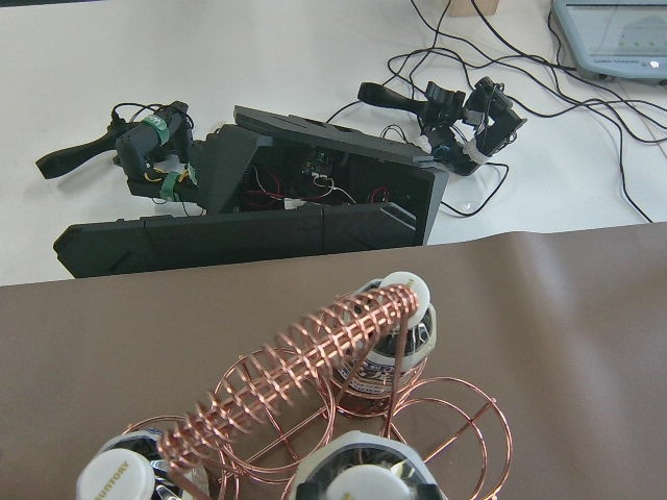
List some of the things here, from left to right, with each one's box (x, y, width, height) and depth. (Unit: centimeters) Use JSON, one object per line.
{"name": "bottle with white cap", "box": [76, 429, 132, 71], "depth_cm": 21.8}
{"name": "copper wire rack", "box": [125, 285, 388, 215], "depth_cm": 43.9}
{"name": "bottle with white cap", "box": [290, 431, 156, 69], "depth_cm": 18.7}
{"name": "bottle with white cap", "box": [338, 272, 99, 127], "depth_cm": 35.7}
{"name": "light blue plastic device", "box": [552, 0, 115, 85], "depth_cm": 87.6}

